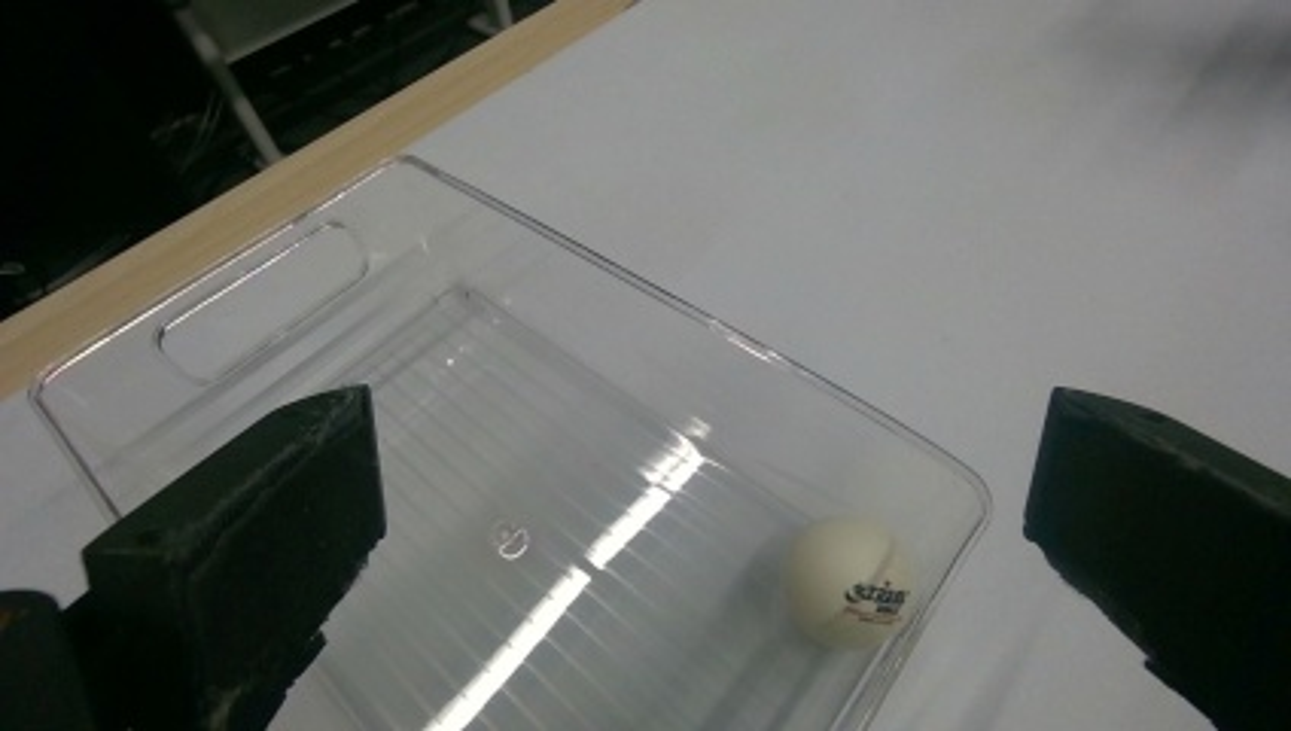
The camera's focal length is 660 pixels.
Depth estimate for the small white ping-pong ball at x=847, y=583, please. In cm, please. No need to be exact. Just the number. 19
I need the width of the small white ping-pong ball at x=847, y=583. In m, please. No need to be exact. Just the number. 0.04
